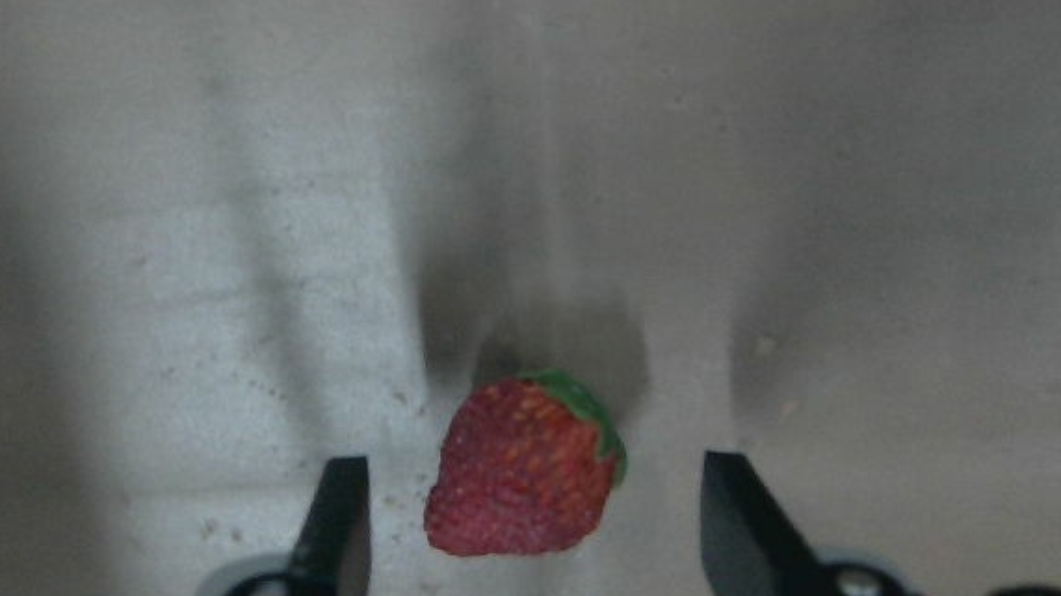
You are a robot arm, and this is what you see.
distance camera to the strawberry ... 159 mm.
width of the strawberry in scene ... 37 mm.
